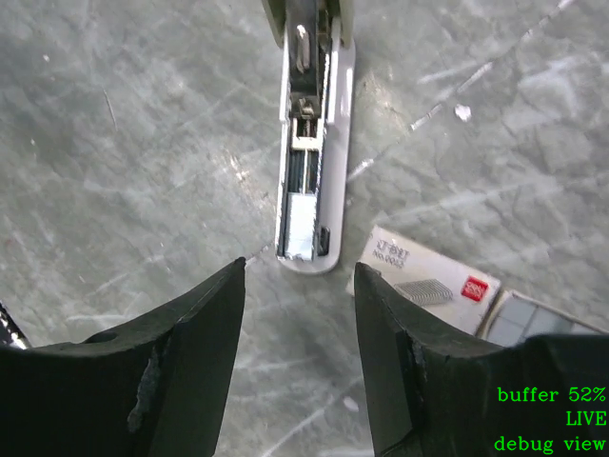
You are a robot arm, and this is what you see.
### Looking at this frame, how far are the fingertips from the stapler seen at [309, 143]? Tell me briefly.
2 inches, roughly.

